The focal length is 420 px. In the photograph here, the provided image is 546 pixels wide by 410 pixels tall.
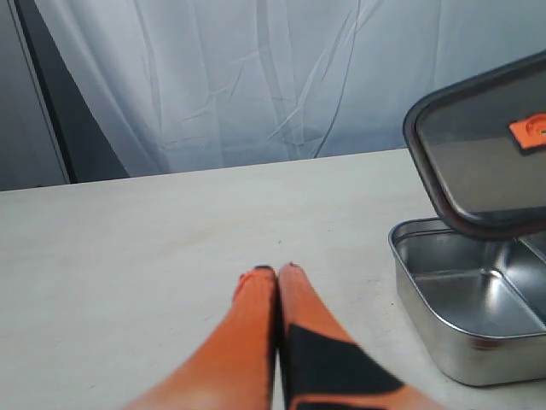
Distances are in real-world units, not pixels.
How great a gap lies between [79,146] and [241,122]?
442mm

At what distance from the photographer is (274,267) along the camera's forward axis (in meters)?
0.46

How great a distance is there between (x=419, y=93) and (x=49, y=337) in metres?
0.69

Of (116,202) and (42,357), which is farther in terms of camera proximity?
(116,202)

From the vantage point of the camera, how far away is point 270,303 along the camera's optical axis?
3.67 inches

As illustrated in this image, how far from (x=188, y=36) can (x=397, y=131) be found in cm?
42.0

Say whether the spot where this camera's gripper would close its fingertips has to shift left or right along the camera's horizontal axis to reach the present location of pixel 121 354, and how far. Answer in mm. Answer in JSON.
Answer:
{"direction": "left", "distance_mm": 133}

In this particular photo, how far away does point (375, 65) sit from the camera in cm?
75.1

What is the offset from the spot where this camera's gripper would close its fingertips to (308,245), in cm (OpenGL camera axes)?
(4.1, -3.8, -37.5)

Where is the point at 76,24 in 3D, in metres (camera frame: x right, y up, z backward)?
(-0.316, 0.262, -0.686)

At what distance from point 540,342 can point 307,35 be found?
1.902 feet

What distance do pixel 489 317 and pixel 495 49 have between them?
1.844 ft

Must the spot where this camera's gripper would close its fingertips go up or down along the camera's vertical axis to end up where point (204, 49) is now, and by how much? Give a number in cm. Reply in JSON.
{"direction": "up", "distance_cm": 26.1}

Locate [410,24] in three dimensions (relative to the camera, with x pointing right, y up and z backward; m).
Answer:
(0.238, 0.277, -0.726)

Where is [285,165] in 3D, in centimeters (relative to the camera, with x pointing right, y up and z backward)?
(2.2, 3.5, -70.2)

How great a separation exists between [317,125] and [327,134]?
27mm

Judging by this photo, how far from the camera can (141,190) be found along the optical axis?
657mm

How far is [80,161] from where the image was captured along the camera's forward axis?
1004 mm

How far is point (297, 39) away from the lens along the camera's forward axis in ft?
2.36

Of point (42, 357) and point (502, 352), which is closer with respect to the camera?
point (502, 352)

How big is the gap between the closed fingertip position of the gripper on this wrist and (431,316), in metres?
0.23

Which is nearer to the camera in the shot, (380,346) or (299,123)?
(380,346)

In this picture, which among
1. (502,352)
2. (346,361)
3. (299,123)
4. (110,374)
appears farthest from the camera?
(299,123)

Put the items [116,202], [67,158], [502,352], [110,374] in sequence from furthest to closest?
[67,158] > [116,202] > [110,374] > [502,352]

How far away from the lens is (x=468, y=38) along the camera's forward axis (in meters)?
0.75

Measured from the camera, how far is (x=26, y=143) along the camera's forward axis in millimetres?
962

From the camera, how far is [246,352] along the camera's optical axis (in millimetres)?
75
